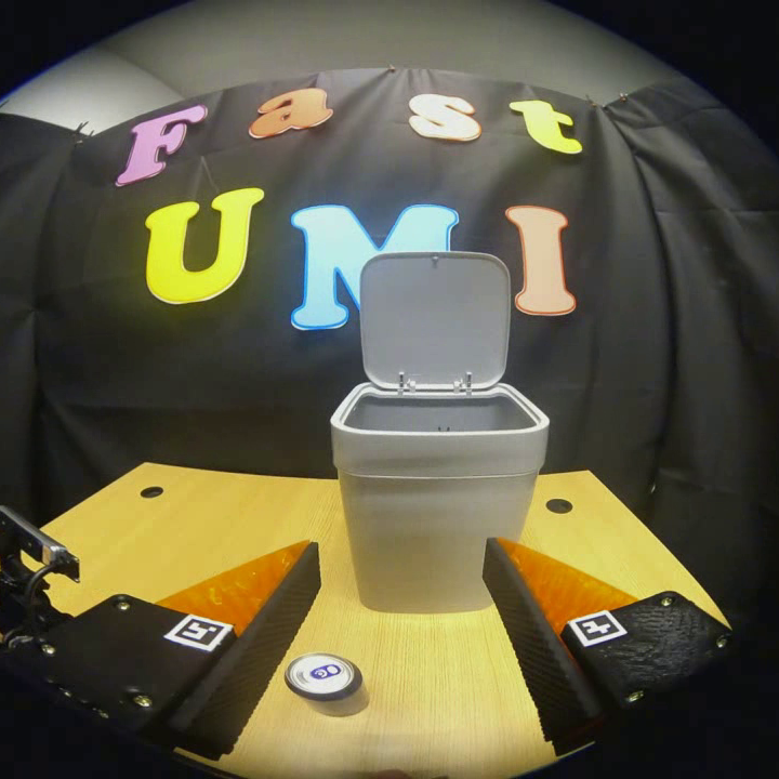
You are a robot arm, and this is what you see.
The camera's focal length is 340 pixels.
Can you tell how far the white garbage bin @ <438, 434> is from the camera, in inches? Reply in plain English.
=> The distance from the camera to the white garbage bin @ <438, 434> is 10.5 in.
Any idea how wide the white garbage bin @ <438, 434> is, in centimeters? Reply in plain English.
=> The width across the white garbage bin @ <438, 434> works out to 18.1 cm.
